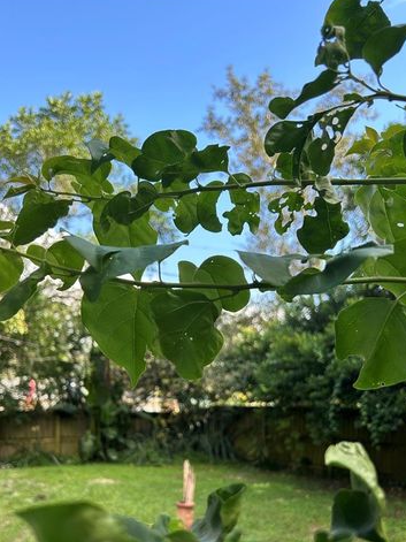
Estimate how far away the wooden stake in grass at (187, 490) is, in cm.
325.0
